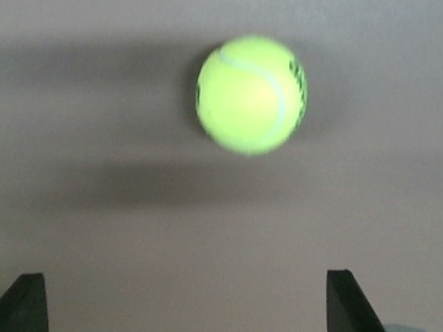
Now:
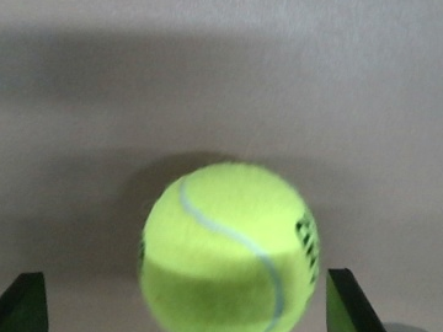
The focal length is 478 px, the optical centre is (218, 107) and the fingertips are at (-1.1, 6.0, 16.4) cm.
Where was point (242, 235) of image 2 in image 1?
[256, 67]
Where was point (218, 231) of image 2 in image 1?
[242, 68]
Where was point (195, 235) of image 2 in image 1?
[228, 73]
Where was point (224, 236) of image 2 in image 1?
[245, 70]
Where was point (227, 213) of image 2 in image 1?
[246, 57]
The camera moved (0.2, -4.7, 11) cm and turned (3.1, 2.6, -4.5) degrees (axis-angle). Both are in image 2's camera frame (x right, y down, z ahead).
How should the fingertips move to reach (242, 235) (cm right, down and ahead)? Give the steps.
Same point in image 1: (256, 67)
Lens distortion: small
With the camera's turn undone = (256, 67) rotated by (-3.1, -2.6, 4.5) degrees = (236, 95)
Shift in y = 95 − 235 = -140 px
Pixels from centre = 95 − 107 = -12 px
Depth = (focal length × move down − pixels from centre × move ahead) / shift = (478 × (-4.7) − (-12) × 11) / (-140) = (-2246.6 − (-132)) / (-140) = -2114.6 / (-140) = 15.1 cm
Right of the camera = (x − centre x) × depth / focal length = (242 − 218) × 15.1 / 478 = 0.8 cm
Down from the camera = (y − centre y) × depth / focal length = (235 − 107) × 15.1 / 478 = 4.0 cm
From the fingertips = (right, down, depth) − fingertips = (0.8, 4.0, 15.1) − (-1.1, 6.0, 16.4) = (1.9, -2.0, -1.3) cm
Between the fingers? no
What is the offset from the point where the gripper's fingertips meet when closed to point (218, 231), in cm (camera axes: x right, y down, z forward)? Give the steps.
Same point in image 1: (242, 68)
Lens distortion: small
With the camera's turn undone = (242, 68) rotated by (-3.1, -2.6, 4.5) degrees = (222, 95)
Shift in y = 95 − 231 = -136 px
Pixels from centre = 95 − 107 = -12 px
Depth = (focal length × move down − pixels from centre × move ahead) / shift = (478 × (-4.7) − (-12) × 11) / (-136) = (-2246.6 − (-132)) / (-136) = -2114.6 / (-136) = 15.5 cm
Right of the camera = (x − centre x) × depth / focal length = (218 − 218) × 15.5 / 478 = 0.0 cm
Down from the camera = (y − centre y) × depth / focal length = (231 − 107) × 15.5 / 478 = 4.0 cm
From the fingertips = (right, down, depth) − fingertips = (0.0, 4.0, 15.5) − (-1.1, 6.0, 16.4) = (1.1, -2.0, -0.9) cm
Between the fingers? no
